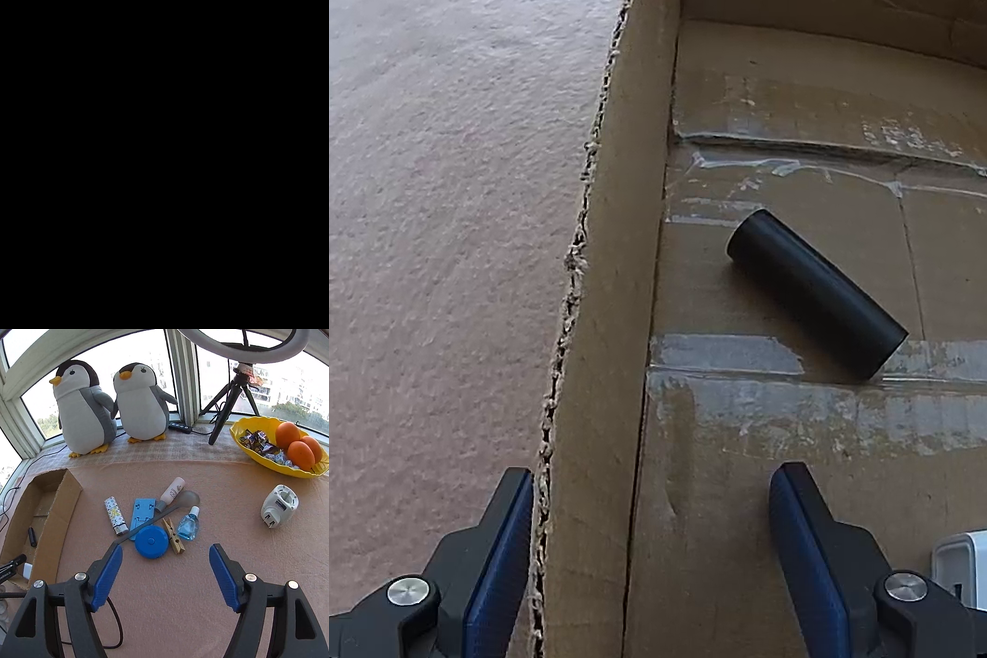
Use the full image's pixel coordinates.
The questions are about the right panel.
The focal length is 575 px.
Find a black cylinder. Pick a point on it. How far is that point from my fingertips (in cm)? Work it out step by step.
Where the fingertips would meet: at (653, 482), depth ≈ 13.1 cm
Black cylinder: at (813, 294), depth ≈ 14.1 cm
Ahead = object depth − fingertip depth = 14.1 − 13.1 = 1.0 cm
Right of the fingertips ≈ 4.0 cm
Down from the fingertips ≈ -4.5 cm
Straight-line distance = √(ahead² + right² + down²) = √(1.0² + 4.0² + (-4.5)²) = 6.1 cm
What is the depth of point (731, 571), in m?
0.12
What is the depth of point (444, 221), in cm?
17.2
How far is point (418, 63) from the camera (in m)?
0.21
